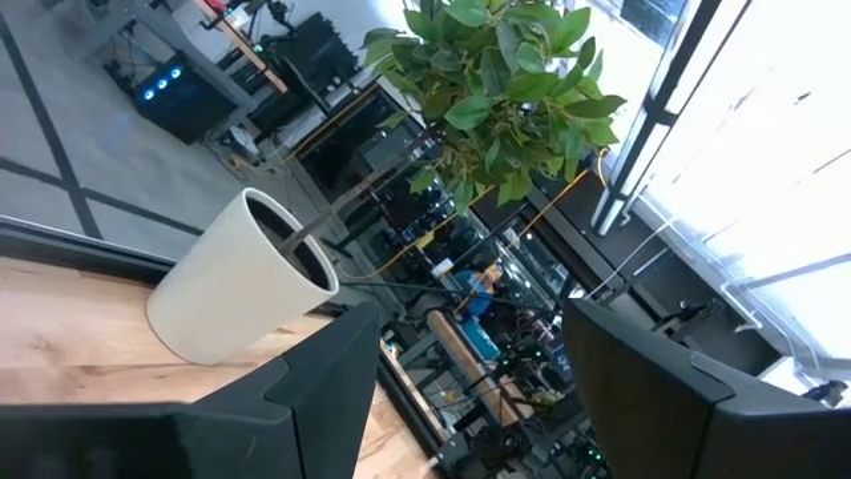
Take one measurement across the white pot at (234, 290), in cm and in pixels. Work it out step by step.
Actual size ≈ 10.4 cm
Edges: (194, 246), (275, 327)
Apparent size = √((275 - 194)² + (327 - 246)²) = 115 px
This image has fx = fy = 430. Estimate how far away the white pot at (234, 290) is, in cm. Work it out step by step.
Depth = focal length × actual size / apparent size = 430 × 10.4 / 115 = 38.9 cm
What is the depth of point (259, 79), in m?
3.861
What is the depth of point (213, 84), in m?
3.299
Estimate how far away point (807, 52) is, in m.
2.341
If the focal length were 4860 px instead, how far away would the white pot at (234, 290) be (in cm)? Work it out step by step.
Depth = focal length × actual size / apparent size = 4860 × 10.4 / 115 = 439.5 cm
